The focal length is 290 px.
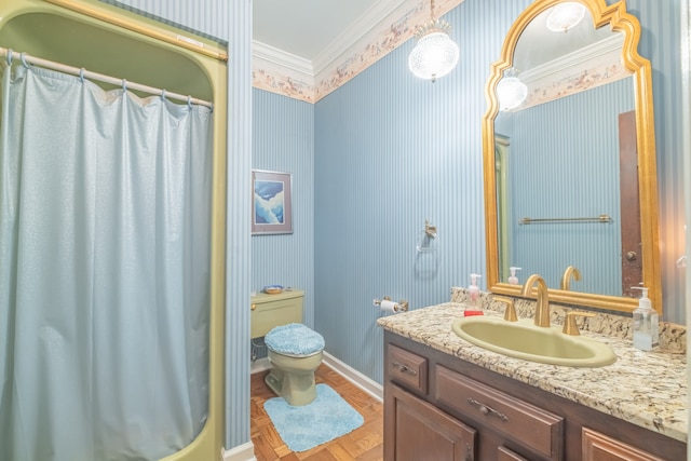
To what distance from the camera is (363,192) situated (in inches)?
88.7

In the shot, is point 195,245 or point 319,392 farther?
point 319,392

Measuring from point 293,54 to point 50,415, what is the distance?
286cm

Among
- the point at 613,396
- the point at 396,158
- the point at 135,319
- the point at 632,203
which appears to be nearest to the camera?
the point at 613,396

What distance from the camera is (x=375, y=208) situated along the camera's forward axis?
84.8 inches

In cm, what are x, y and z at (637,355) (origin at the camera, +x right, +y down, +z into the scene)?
(90, 39, 89)

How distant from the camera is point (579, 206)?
3.86 feet

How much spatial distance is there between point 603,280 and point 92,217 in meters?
2.06

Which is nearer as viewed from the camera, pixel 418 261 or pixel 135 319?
pixel 135 319

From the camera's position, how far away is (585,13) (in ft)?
3.83

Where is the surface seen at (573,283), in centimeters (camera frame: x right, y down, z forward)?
(93, 21, 117)

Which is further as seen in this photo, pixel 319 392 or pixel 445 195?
pixel 319 392

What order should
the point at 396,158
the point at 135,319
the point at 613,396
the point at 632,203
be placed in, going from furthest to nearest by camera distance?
the point at 396,158
the point at 135,319
the point at 632,203
the point at 613,396

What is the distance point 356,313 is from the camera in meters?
2.30

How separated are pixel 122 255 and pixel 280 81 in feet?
6.72

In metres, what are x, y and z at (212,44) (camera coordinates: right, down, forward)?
(-0.66, -0.92, 1.42)

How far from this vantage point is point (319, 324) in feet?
9.01

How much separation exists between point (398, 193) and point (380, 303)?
0.77 m

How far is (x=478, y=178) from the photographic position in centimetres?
152

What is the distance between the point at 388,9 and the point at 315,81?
102 centimetres

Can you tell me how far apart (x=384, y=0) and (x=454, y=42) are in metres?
0.82

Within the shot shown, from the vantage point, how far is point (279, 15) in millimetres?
2129

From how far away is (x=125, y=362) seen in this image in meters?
1.27
